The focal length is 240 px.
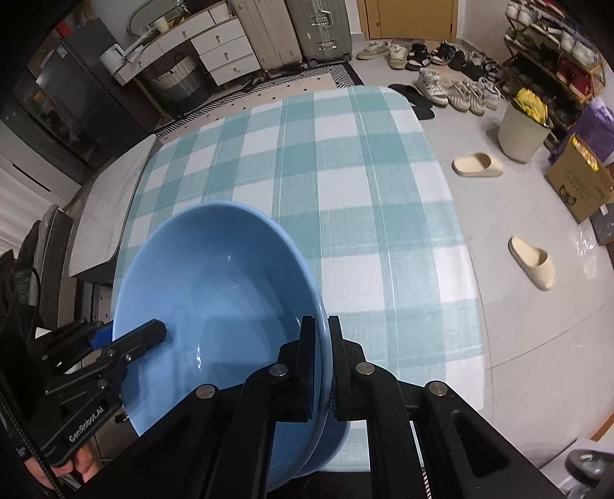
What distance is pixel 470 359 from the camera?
234 mm

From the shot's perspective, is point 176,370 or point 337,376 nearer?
point 337,376

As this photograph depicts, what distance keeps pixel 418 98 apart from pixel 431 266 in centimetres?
114.4

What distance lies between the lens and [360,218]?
0.319 m

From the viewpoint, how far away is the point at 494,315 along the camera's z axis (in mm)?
612

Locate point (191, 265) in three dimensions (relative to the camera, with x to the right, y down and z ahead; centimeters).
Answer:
(-10.0, -0.1, 16.6)

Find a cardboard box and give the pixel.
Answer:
[579,188]

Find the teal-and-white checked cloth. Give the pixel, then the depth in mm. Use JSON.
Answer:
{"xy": [345, 172], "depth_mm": 346}

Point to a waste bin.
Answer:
(524, 127)

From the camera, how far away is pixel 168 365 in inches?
5.87

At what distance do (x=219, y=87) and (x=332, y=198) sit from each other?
1.770m

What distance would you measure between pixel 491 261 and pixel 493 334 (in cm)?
24.9

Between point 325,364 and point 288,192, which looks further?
point 288,192

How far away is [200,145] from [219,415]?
571 mm

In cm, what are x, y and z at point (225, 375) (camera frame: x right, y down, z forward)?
(-7.3, 8.7, 16.3)

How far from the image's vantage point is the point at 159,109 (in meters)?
1.311

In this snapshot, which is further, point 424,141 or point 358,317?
point 424,141

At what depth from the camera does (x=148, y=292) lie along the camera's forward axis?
150mm

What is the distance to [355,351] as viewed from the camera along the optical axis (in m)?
0.087

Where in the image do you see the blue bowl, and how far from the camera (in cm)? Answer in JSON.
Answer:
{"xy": [215, 307], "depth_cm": 18.0}

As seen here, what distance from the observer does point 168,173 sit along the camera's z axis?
1.481 ft
